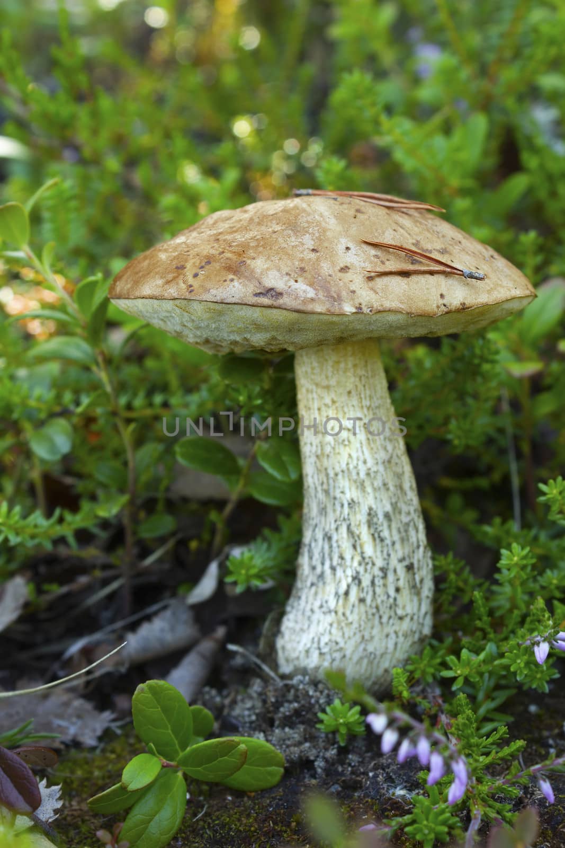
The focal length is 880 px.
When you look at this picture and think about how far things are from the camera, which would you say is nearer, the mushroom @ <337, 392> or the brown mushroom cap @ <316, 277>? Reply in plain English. When the mushroom @ <337, 392> and the brown mushroom cap @ <316, 277> are compared by distance to the camera, the closer is the brown mushroom cap.
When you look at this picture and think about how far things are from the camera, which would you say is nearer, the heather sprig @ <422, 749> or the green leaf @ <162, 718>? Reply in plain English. When the heather sprig @ <422, 749> and the green leaf @ <162, 718> are compared by distance to the camera, the closer is the heather sprig.
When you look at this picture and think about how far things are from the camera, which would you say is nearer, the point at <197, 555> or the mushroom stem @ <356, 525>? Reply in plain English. When the point at <197, 555> and the mushroom stem @ <356, 525> are compared by distance to the camera, the closer is the mushroom stem @ <356, 525>.
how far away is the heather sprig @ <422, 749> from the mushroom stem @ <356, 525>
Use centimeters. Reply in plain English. The distance separating the mushroom stem @ <356, 525> and the heather sprig @ <422, 749> is roughly 9.4 cm.
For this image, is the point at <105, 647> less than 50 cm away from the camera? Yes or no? yes
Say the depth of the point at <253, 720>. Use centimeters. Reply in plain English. Measured from the camera, the point at <253, 720> is 28.2 cm away.
